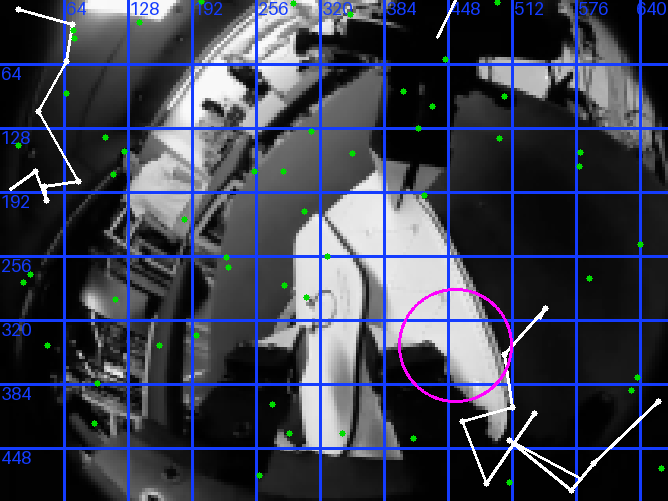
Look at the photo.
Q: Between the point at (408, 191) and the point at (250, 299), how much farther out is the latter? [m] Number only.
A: 0.20
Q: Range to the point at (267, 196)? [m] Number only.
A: 0.51
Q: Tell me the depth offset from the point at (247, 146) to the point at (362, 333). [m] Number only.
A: -1.60
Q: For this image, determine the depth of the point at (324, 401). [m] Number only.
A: 0.11
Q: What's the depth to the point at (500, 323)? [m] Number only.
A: 0.12
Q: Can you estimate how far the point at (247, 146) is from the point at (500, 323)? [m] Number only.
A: 2.07
